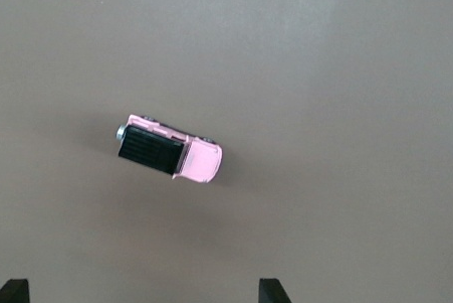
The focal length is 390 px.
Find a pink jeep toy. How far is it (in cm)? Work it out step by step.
Position in the image: (152, 144)
Edge pixels: (118, 132), (218, 168)
Size in the image = √((218 − 118)² + (168 − 132)²) = 106 px
Real size ≈ 13.0 cm
Depth = focal length × real size / size in the image = 390 × 13.0 / 106 = 47.8 cm
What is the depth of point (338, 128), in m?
0.48
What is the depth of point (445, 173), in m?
0.48
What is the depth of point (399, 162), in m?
0.48
